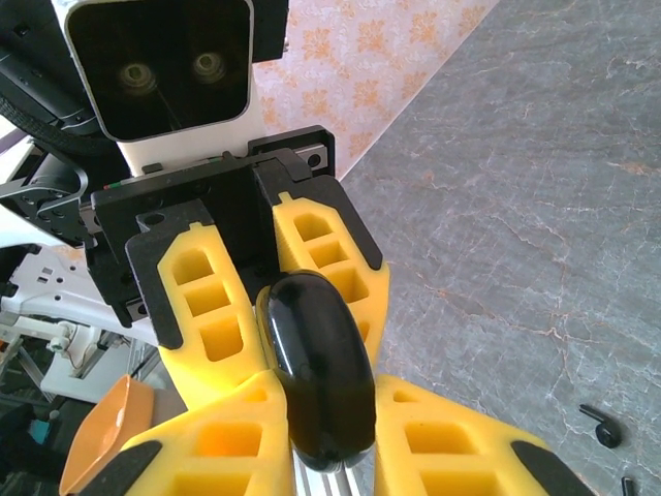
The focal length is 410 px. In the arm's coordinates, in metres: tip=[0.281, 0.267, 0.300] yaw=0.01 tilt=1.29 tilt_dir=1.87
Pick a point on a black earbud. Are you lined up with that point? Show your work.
Black earbud: at (609, 433)
Spot straight below the gripper: (336, 396)
Error right in the image ≈ -0.002 m
Error up in the image ≈ 0.049 m (measured parallel to the ground, though from here the point appears below the landing spot)
Image right, in the arm's axes = (cos(yaw), sin(yaw)) = (cos(0.01), sin(0.01)) = (1.000, 0.010)
Image up, in the arm's axes = (-sin(yaw), cos(yaw)) = (-0.010, 1.000)
Move = error right × image right + error up × image up = -0.002 × (1.000, 0.010) + 0.049 × (-0.010, 1.000) = (-0.002, 0.049) m
Goal = tip + move = (0.281, 0.267) + (-0.002, 0.049) = (0.279, 0.316) m
Distance to move = √((-0.002)² + 0.049²) = 0.049 m
Lined up (within 0.02 m)? 0.049 ≥ 0.02, so no
